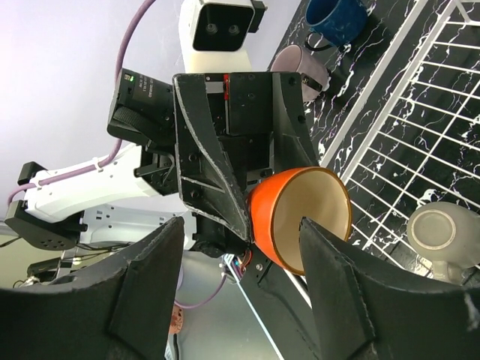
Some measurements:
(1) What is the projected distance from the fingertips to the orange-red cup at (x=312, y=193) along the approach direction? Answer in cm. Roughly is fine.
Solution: That'd be 3 cm.
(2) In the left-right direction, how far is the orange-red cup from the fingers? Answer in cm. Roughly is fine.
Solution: It's 4 cm right.
